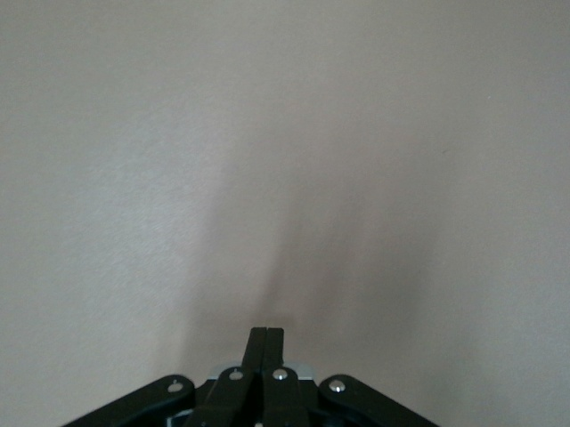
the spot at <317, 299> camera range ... 19.2 cm.
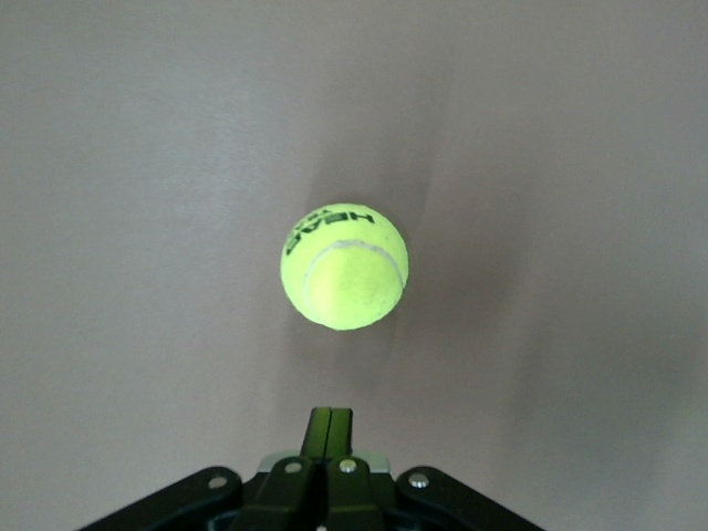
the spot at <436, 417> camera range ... 28.1 cm.
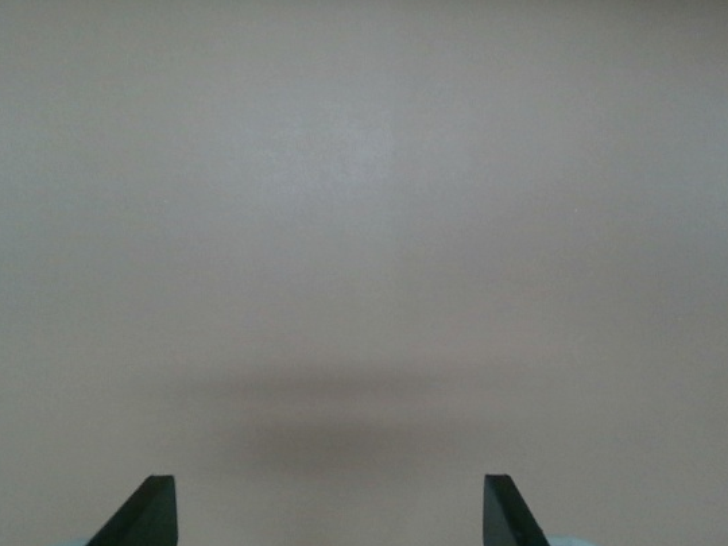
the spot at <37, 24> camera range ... 60.4 cm.
